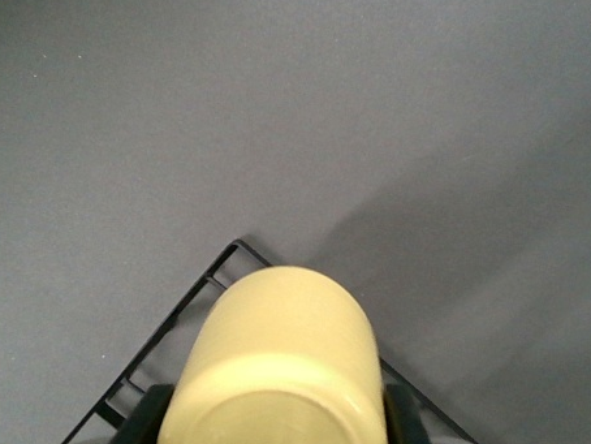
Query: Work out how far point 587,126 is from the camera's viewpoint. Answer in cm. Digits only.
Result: 28
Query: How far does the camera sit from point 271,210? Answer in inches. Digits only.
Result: 11
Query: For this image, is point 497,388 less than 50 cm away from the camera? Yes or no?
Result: yes
